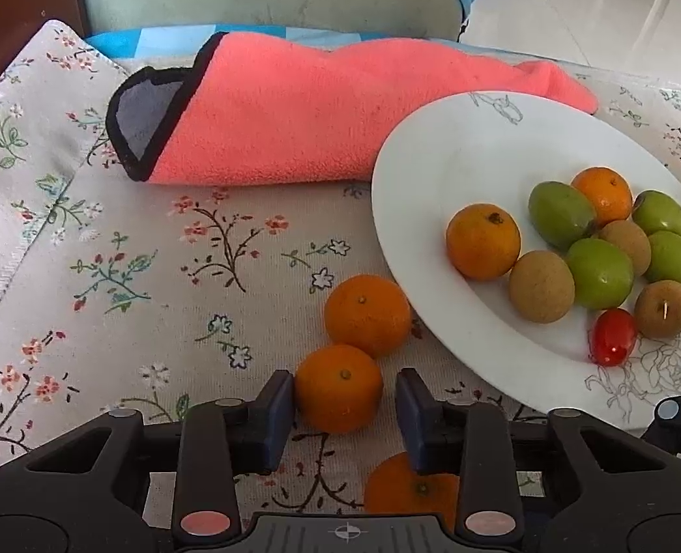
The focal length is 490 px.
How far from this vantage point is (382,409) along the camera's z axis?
17.1cm

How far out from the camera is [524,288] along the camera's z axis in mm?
180

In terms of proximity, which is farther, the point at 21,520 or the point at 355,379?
the point at 355,379

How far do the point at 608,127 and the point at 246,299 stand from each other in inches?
9.67

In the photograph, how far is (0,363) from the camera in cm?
16.5

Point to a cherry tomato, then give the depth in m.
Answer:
(612, 336), 0.174 m

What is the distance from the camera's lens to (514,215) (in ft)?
0.75

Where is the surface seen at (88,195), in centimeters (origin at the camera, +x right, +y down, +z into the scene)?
(-12.9, -4.1, 22.2)

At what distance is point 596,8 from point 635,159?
156.4cm

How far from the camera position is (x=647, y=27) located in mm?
1361

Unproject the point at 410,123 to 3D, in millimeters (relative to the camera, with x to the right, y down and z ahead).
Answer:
(36, -79, 241)

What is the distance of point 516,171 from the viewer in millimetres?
246

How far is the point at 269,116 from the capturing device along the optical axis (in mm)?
223

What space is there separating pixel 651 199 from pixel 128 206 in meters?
0.27

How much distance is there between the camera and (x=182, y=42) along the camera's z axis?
31.6 centimetres

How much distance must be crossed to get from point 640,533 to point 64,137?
0.968 ft

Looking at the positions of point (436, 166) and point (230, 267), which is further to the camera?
point (436, 166)

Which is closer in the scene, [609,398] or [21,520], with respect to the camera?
[21,520]

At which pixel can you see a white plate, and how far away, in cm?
(452, 141), 24.5 cm

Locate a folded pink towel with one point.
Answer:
(322, 121)
